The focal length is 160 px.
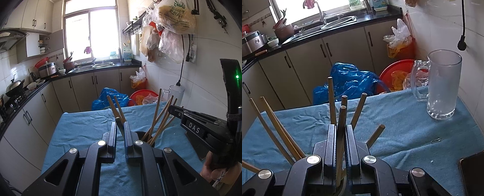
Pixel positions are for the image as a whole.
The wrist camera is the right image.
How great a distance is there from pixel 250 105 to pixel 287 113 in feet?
3.08

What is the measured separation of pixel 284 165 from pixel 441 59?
449 mm

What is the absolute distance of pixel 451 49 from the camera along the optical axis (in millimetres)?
569

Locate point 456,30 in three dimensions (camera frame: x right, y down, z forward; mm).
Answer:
(372, -247, 476)

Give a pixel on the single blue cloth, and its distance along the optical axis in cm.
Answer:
(403, 131), 35.4 cm

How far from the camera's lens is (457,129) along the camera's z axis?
0.32m

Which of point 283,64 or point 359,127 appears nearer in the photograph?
point 359,127

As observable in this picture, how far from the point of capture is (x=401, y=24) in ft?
3.13

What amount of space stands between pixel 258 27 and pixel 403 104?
2014 mm

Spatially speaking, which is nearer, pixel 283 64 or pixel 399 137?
pixel 399 137

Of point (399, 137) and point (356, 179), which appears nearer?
point (356, 179)

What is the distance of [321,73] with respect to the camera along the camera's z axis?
140.2 cm

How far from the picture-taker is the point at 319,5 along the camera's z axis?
1530 millimetres

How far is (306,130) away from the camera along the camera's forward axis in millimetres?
418

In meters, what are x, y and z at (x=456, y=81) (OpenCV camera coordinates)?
(0.207, -0.031, 0.293)

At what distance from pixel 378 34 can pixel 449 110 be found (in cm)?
103.8

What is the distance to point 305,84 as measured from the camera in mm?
1473

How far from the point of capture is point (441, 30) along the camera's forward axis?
602 mm
